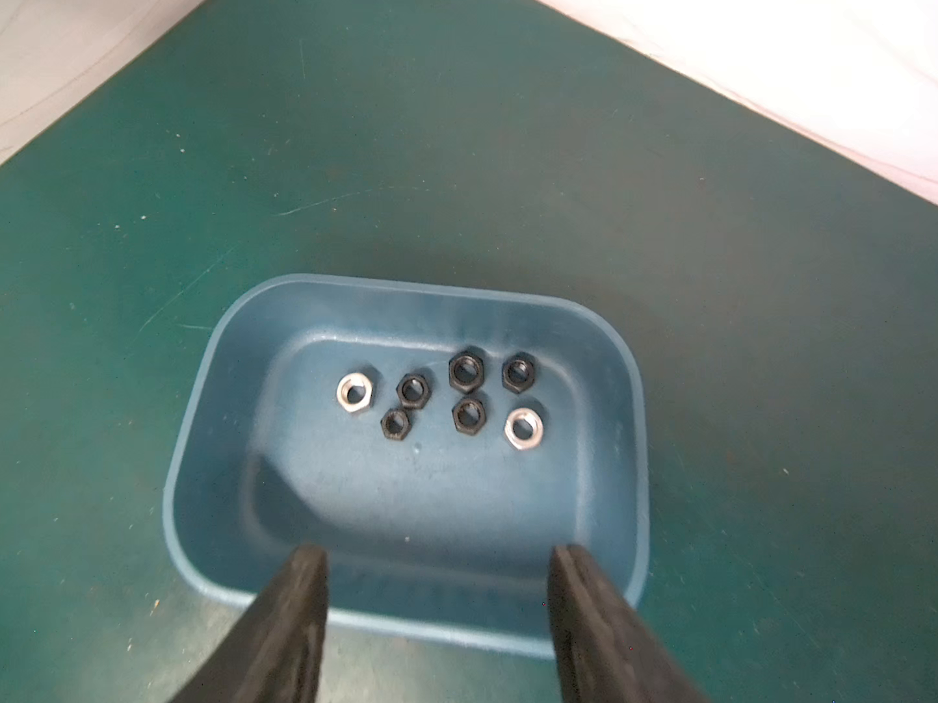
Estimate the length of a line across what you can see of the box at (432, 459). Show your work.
Actual size ≈ 24.8 cm
Opposite edges: (183, 421), (648, 493)
Size in pixels = √((648 - 183)² + (493 - 421)²) = 471 px
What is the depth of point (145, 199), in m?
0.38
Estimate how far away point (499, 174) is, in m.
0.37
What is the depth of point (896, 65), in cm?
30.6
